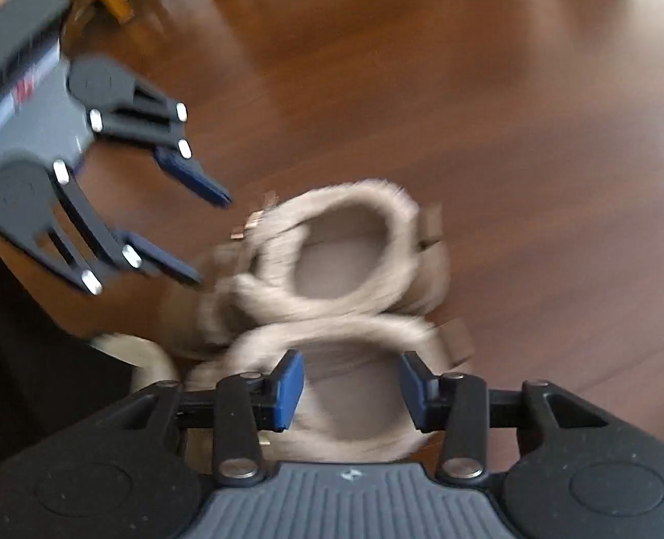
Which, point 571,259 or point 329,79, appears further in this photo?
point 329,79

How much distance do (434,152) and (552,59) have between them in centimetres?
28.2

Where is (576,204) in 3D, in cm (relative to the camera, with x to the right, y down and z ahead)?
(27.5, -7.3, 36.7)

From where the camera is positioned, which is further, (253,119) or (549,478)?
(253,119)

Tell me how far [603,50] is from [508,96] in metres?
0.24

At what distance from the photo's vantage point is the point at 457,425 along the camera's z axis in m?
0.07

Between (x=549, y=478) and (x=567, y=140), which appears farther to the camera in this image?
(x=567, y=140)

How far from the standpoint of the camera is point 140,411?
0.260 ft

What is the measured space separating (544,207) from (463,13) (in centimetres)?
43.3

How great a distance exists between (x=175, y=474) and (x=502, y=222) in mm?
405

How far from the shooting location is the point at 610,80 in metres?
0.42

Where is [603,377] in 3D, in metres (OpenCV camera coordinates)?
(0.258, 0.105, 0.291)

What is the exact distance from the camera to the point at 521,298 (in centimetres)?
35.1

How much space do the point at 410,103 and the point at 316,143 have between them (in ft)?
0.47

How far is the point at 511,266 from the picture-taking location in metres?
0.37

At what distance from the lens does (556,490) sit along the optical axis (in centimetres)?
4.6

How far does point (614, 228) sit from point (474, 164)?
18.5 centimetres

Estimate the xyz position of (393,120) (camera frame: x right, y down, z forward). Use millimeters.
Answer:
(82, -202, 490)

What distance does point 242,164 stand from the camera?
21.13 inches

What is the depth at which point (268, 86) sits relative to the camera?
0.60 meters

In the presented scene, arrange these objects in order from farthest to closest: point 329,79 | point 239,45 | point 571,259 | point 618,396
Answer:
point 239,45 > point 329,79 > point 571,259 > point 618,396

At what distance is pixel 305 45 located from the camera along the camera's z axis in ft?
2.06

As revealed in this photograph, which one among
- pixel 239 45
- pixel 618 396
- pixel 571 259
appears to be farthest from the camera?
pixel 239 45
